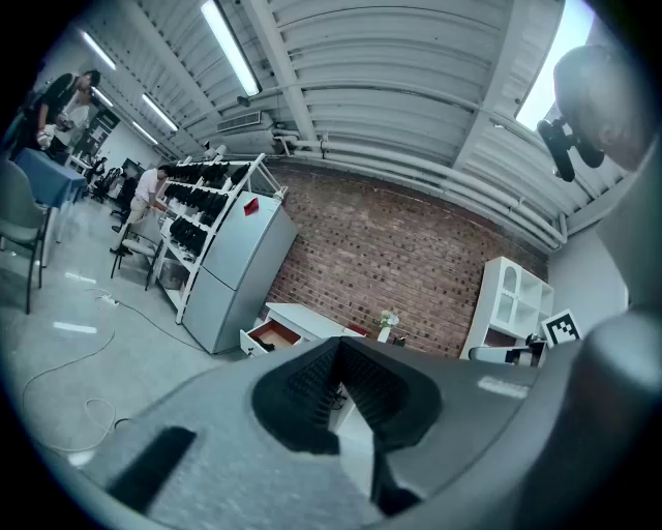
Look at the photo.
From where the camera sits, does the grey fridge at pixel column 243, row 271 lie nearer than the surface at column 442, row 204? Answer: yes
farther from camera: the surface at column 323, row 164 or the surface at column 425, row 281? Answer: the surface at column 323, row 164
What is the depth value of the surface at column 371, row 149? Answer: 4.8 ft
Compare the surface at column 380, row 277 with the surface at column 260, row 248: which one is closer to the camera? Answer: the surface at column 260, row 248
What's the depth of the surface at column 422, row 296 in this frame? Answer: 4.7 ft
